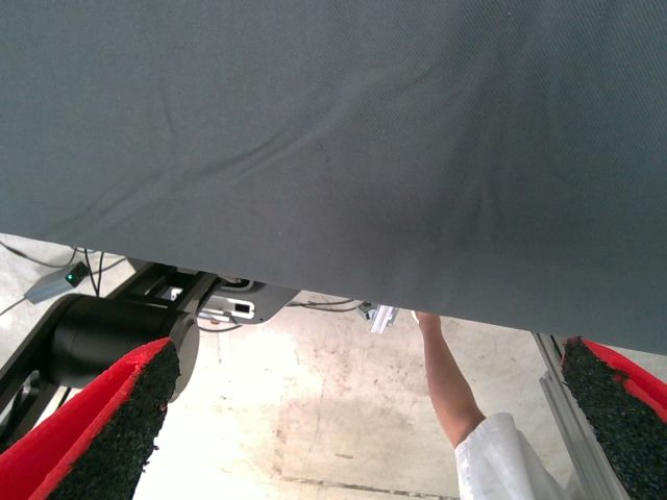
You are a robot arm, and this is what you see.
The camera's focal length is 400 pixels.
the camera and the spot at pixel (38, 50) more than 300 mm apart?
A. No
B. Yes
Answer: A
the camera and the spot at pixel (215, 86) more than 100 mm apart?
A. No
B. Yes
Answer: B
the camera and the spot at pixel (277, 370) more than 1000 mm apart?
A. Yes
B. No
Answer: A
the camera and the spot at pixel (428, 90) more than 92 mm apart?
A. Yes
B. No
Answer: A
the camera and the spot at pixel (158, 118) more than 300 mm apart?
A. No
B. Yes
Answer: A
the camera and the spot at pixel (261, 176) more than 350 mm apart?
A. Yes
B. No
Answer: B
